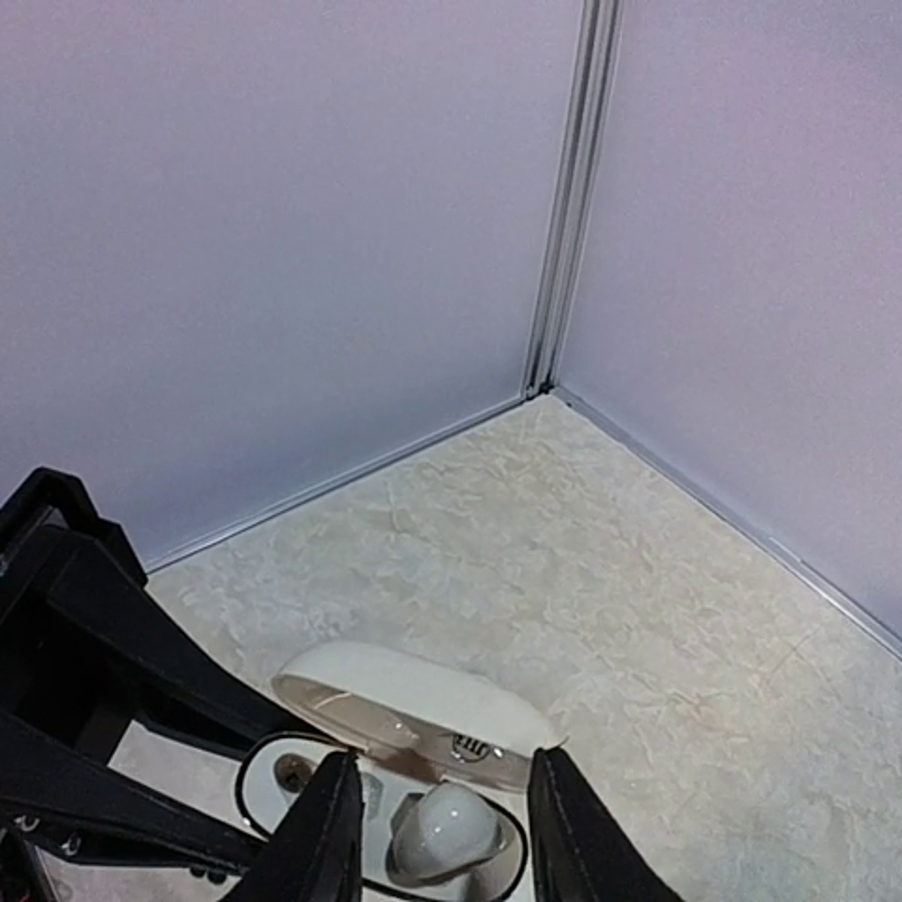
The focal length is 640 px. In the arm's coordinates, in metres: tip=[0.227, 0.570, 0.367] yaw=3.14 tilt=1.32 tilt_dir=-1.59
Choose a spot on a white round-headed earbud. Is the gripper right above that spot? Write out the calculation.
White round-headed earbud: pixel (448, 831)
Spot straight below the gripper: (443, 785)
Offset right in the picture ≈ 0.001 m
Offset up in the picture ≈ -0.008 m
Picture right, in the arm's axes = (cos(yaw), sin(yaw)) = (cos(3.14), sin(3.14)) = (-1.000, 0.002)
Picture up, in the arm's axes = (-sin(yaw), cos(yaw)) = (-0.002, -1.000)
Move = offset right · picture right + offset up · picture up = 0.001 · (-1.000, 0.002) + (-0.008) · (-0.002, -1.000) = (-0.001, 0.008) m
Goal = tip + move = (0.227, 0.570) + (-0.001, 0.008) = (0.226, 0.578) m
Distance to move = √((-0.001)² + 0.008²) = 0.008 m
Lined up (within 0.02 m)? 0.008 < 0.02, so yes
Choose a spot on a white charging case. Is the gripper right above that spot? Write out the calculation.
White charging case: pixel (423, 722)
Spot straight below the gripper: (443, 785)
Offset right in the picture ≈ -0.003 m
Offset up in the picture ≈ 0.010 m
Picture right, in the arm's axes = (cos(yaw), sin(yaw)) = (cos(3.14), sin(3.14)) = (-1.000, 0.002)
Picture up, in the arm's axes = (-sin(yaw), cos(yaw)) = (-0.002, -1.000)
Move = offset right · picture right + offset up · picture up = -0.003 · (-1.000, 0.002) + 0.010 · (-0.002, -1.000) = (0.003, -0.010) m
Goal = tip + move = (0.227, 0.570) + (0.003, -0.010) = (0.230, 0.560) m
Distance to move = √(0.003² + (-0.010)²) = 0.010 m
Lined up (within 0.02 m)? 0.010 < 0.02, so yes
